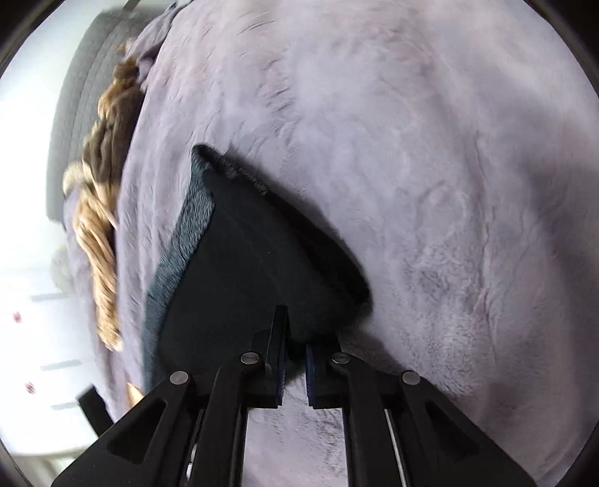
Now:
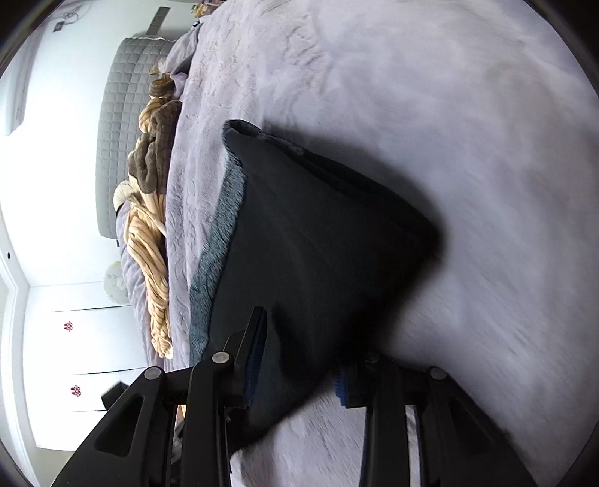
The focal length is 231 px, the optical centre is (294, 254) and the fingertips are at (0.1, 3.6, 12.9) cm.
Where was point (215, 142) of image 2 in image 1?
[176, 152]
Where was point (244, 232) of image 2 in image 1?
[204, 254]
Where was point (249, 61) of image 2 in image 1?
[221, 77]
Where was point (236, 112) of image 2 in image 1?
[201, 129]
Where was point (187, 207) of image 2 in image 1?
[143, 209]
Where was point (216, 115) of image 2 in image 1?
[180, 124]
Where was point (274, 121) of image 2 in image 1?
[240, 153]
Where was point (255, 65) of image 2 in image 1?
[226, 84]
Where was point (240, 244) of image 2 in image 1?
[198, 264]
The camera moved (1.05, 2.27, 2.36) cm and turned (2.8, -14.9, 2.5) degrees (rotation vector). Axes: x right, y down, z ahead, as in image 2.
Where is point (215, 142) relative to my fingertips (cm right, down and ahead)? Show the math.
Match in image 1: (176, 152)
Lens distortion: large, but it has little effect on this depth
Without the rotation = (176, 152) rotated by (-2.8, 14.9, -2.5) degrees = (242, 177)
Parallax in y = 177 - 142 = 35 px
Pixels from centre = 177 - 254 = -77 px
Depth = (focal length * move down - pixels from centre * move ahead) / parallax = (231 * 2.27 - (-77) * 2.36) / 35 = (524.37 - (-181.72)) / 35 = 706.09 / 35 = 20.2 cm
Right of the camera: about -7.9 cm
Down from the camera: about -11.1 cm
Offset = (right, down, depth) - fingertips = (-7.9, -11.1, 20.2) - (0.1, 3.6, 12.9) = (-8.0, -14.7, 7.3) cm
Would the fingertips close on that exact spot? no
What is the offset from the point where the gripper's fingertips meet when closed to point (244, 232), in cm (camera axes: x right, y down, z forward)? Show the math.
Match in image 1: (204, 254)
Lens distortion: small
Without the rotation = (204, 254) rotated by (-2.8, 14.9, -2.5) degrees = (268, 267)
Parallax in y = 267 - 232 = 35 px
Pixels from centre = 267 - 254 = 13 px
Depth = (focal length * move down - pixels from centre * move ahead) / parallax = (231 * 2.27 - 13 * 2.36) / 35 = (524.37 - 30.68) / 35 = 493.69 / 35 = 14.1 cm
Right of the camera = (x - centre x) * depth / focal length = (244 - 294) * 14.1 / 231 = -3.1 cm
Down from the camera = (y - centre y) * depth / focal length = (232 - 254) * 14.1 / 231 = -1.3 cm
Offset = (right, down, depth) - fingertips = (-3.1, -1.3, 14.1) - (0.1, 3.6, 12.9) = (-3.2, -4.9, 1.2) cm
Would the fingertips close on that exact spot? no
